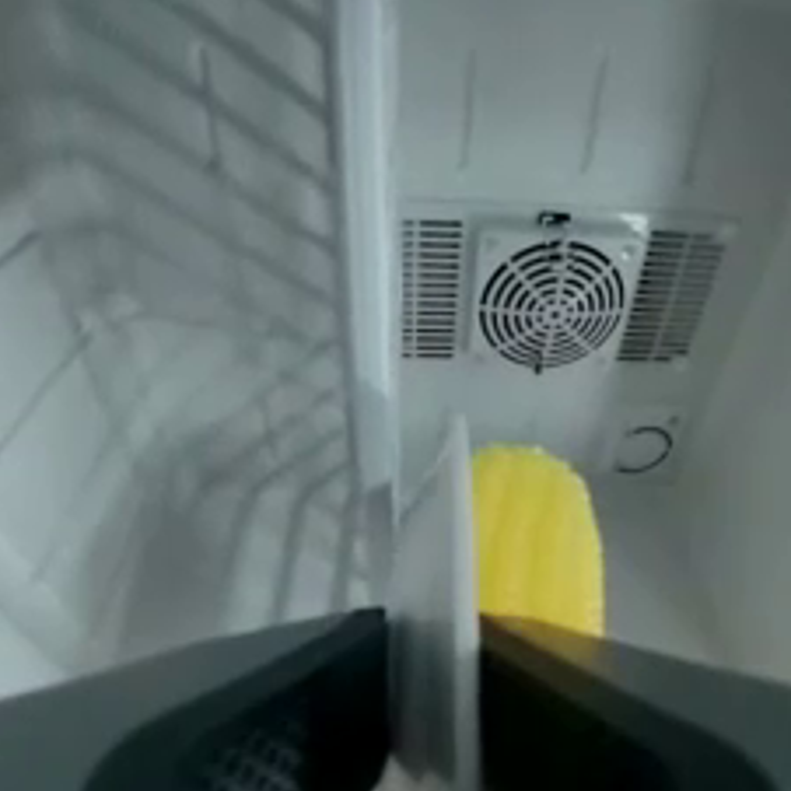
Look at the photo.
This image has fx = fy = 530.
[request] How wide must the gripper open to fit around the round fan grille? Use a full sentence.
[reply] The estimated width of the round fan grille is 79 millimetres.
